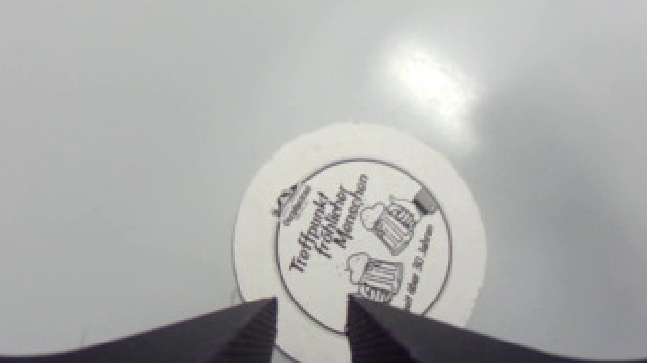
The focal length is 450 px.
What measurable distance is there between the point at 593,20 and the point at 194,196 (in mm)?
261

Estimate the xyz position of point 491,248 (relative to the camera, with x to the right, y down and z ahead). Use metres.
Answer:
(0.071, 0.028, 0.177)

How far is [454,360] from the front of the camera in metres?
0.063

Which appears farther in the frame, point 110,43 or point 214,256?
point 110,43

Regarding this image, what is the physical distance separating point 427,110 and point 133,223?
0.433ft

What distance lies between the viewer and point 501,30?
21.7 cm

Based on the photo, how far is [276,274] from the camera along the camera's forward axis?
0.528 ft

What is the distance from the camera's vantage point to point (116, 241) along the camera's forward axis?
0.510 ft

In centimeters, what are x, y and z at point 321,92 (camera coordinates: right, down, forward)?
(-0.1, -3.8, 18.7)

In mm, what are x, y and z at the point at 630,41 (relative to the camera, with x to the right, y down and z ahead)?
(210, -95, 239)

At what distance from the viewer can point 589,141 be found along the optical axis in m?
0.204

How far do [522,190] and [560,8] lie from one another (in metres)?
0.133

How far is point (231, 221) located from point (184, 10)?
10.4 centimetres

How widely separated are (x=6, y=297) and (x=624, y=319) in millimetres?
280

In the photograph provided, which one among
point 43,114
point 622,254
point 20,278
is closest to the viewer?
point 20,278

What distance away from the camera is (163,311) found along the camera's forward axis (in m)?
0.150

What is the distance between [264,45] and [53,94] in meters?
0.099

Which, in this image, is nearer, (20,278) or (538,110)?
(20,278)

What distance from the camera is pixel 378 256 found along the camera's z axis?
0.554ft

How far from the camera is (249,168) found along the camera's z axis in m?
0.172

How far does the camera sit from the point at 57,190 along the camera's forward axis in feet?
0.515

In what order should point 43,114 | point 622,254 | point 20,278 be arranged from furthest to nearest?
1. point 622,254
2. point 43,114
3. point 20,278

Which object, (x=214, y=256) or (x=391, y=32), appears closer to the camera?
(x=214, y=256)
